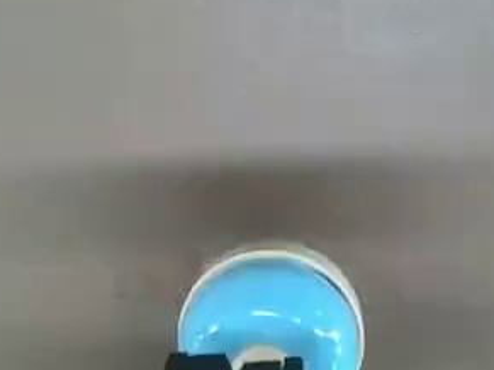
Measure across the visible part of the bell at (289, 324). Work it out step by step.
True size ≈ 5.9 cm
Endpoints: (201, 276), (360, 363)
Size in the image = √((360 − 201)² + (363 − 276)²) = 181 px
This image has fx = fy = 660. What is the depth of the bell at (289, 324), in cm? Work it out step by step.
Distance = focal length × true size / size in the image = 660 × 5.9 / 181 = 21.5 cm
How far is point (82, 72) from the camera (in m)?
0.218
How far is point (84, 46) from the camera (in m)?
0.217
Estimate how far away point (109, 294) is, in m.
0.230
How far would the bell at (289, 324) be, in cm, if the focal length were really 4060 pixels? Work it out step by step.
Distance = focal length × true size / size in the image = 4060 × 5.9 / 181 = 132.3 cm
